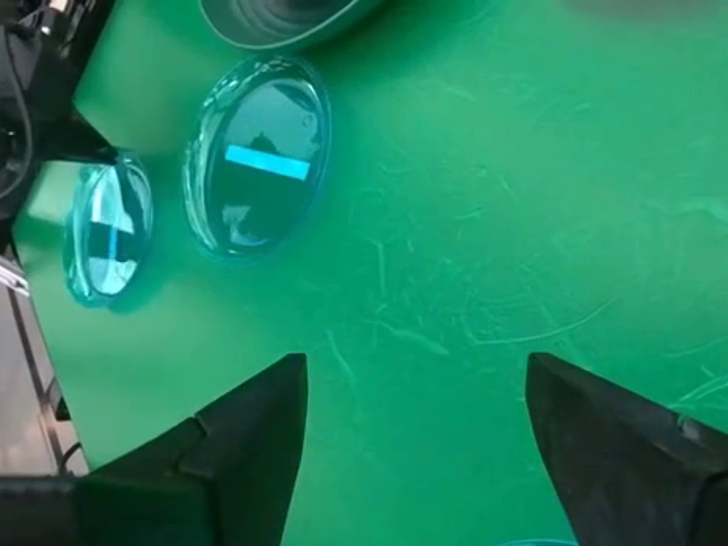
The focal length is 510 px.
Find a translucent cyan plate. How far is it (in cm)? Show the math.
Position in the image: (107, 229)
Edges: (88, 306), (128, 154)
Size in the image = √((128 − 88)² + (306 − 154)²) = 157 px
Actual size ≈ 15.3 cm
Depth = focal length × actual size / size in the image = 510 × 15.3 / 157 = 49.7 cm
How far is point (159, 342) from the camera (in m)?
0.424
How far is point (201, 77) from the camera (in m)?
0.436
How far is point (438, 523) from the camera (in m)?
0.261
